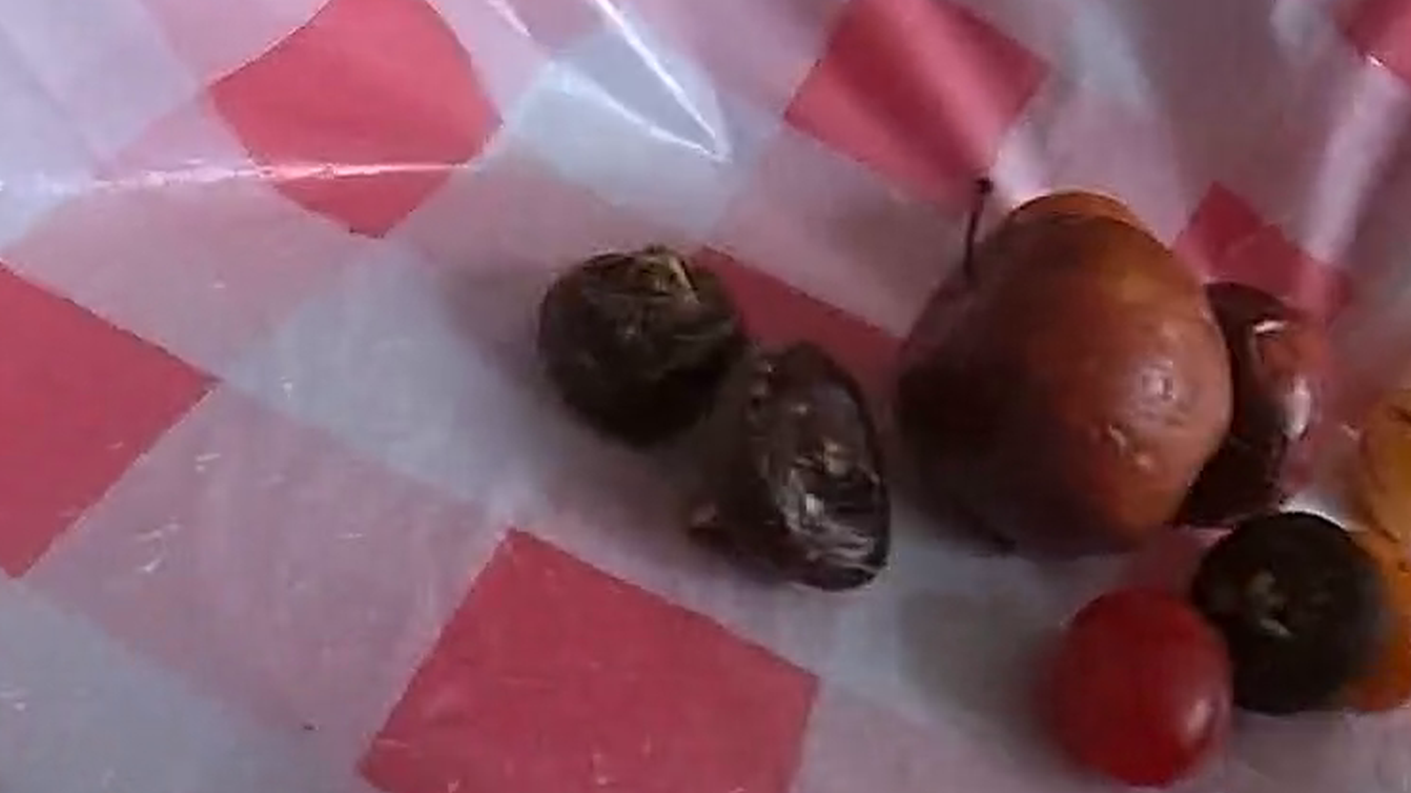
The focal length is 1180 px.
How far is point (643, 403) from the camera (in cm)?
20.8
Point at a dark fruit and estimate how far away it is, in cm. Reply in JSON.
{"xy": [637, 332], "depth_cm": 20.5}
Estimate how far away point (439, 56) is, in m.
0.243
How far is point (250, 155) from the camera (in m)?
0.223
